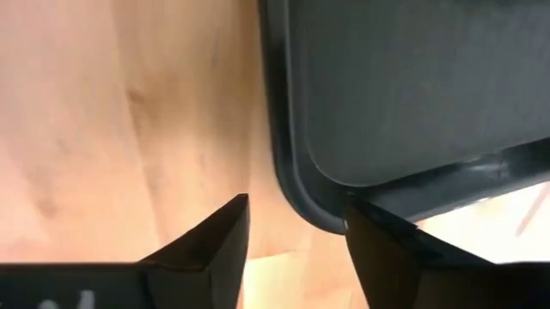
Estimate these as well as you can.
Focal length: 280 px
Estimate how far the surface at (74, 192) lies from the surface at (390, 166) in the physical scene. 165 millimeters.
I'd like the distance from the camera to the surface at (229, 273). 75 millimeters.
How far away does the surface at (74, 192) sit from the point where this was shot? 125 millimeters.
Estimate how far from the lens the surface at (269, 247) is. 182 millimeters.
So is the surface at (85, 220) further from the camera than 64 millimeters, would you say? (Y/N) Y.
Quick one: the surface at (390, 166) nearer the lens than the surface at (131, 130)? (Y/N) N.
